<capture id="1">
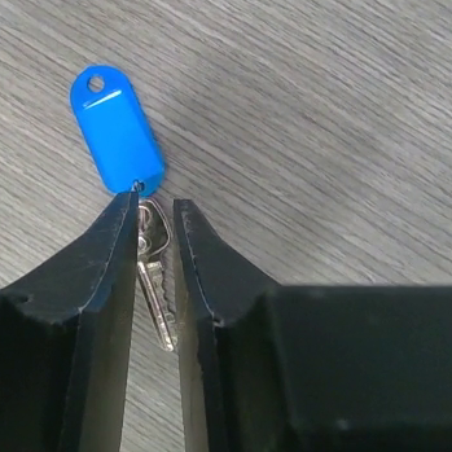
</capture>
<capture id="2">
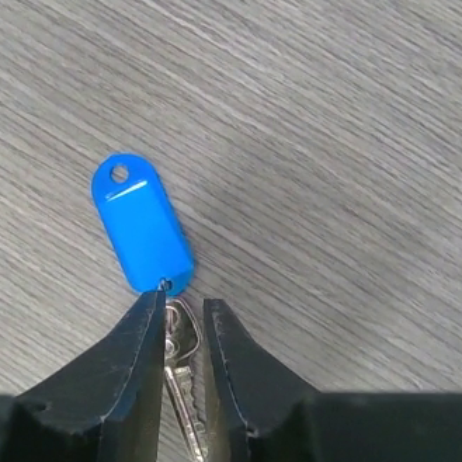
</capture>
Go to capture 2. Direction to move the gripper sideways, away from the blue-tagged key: right.
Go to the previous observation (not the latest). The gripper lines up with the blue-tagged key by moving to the left.
